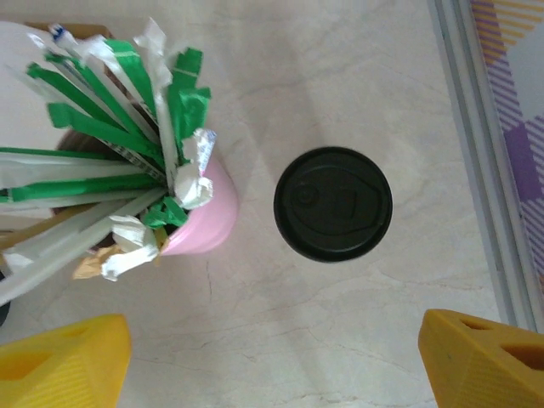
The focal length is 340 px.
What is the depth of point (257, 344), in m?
0.347
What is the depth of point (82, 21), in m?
0.405
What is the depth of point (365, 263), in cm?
35.3
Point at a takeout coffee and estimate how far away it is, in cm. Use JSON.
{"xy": [332, 204], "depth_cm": 24.1}
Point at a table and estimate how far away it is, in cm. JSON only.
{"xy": [358, 340], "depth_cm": 34.4}
